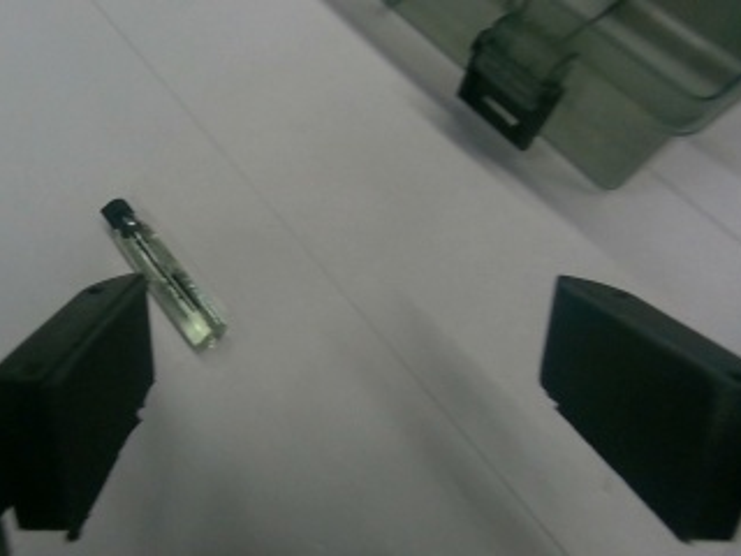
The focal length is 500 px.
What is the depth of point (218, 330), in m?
0.136
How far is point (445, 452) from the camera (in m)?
0.124
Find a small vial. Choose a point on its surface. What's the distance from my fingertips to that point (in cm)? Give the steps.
Where the fingertips would meet: at (339, 316), depth ≈ 11.2 cm
Small vial: at (163, 276), depth ≈ 14.1 cm
Ahead = object depth - fingertip depth = 14.1 - 11.2 = 2.9 cm
Right of the fingertips ≈ -4.7 cm
Down from the fingertips ≈ -0.9 cm
Straight-line distance = sqrt(ahead^2 + right^2 + down^2) = sqrt(2.9^2 + (-4.7)^2 + (-0.9)^2) = 5.6 cm
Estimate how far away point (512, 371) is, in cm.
12.9
